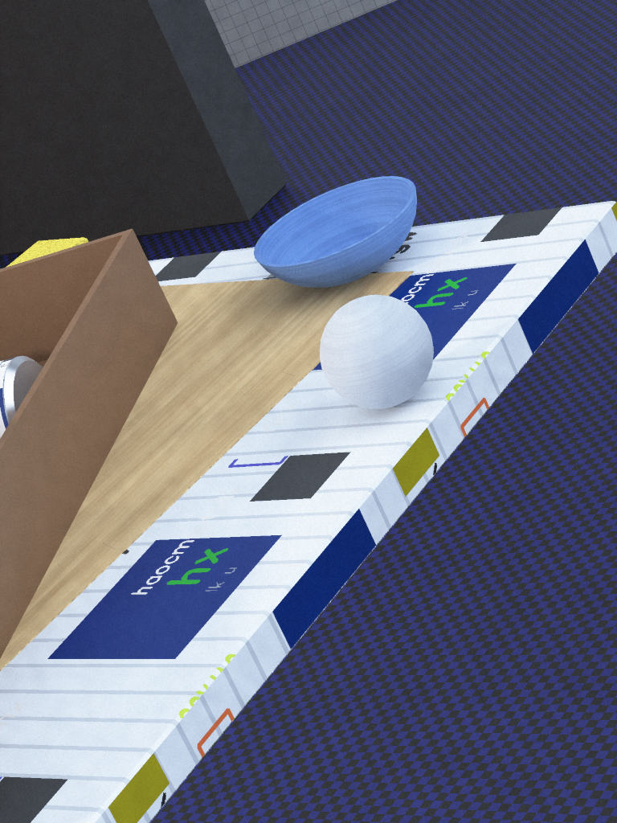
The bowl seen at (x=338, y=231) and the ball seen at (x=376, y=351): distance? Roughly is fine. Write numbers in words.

Thirty centimetres

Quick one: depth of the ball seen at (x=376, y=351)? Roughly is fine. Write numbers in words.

One hundred fifty-two centimetres

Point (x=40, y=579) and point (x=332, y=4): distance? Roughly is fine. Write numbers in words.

Three hundred one centimetres

